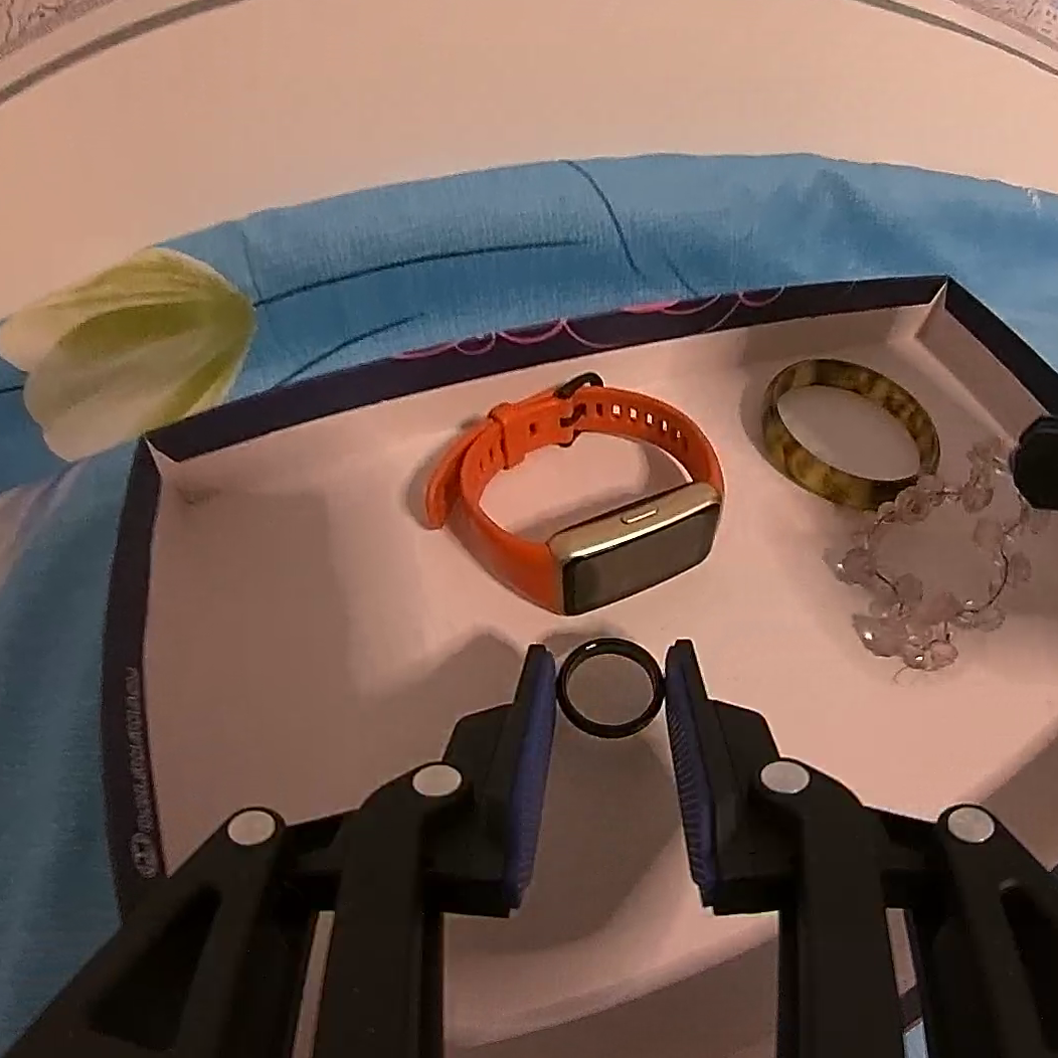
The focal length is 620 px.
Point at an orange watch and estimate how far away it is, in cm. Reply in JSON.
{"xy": [631, 548], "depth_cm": 13.6}
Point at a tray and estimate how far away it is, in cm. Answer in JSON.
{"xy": [301, 644], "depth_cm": 13.4}
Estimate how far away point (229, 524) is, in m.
0.151
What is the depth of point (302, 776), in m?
0.114
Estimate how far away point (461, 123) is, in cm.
20.3
